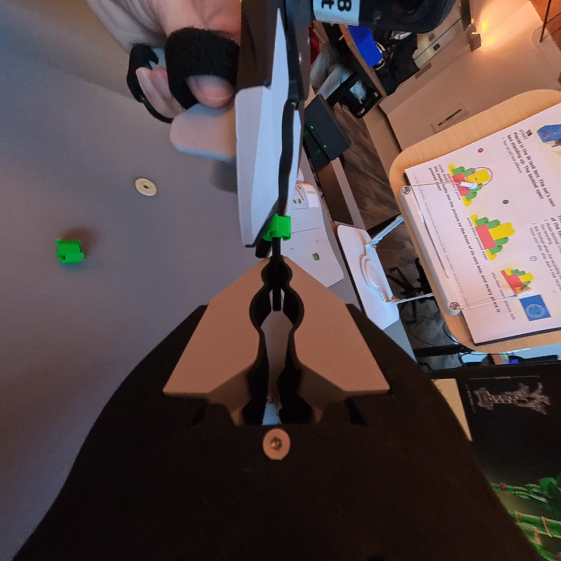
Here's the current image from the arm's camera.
From the viewpoint of this photo, pixel <392, 302> is 0.51 meters away.
Compared with pixel <552, 529>, pixel <506, 384> is farther from the lens by 0.06 meters.
Pixel <315, 24> sits 2.88 meters from the camera.
The photo places pixel <391, 479> at a depth of 0.05 meters.
Checking pixel <390, 212> against pixel <417, 336>, the one with less depth is pixel <417, 336>.
Taking depth into account, pixel <506, 384> and pixel <417, 336> are 2.79 meters apart.
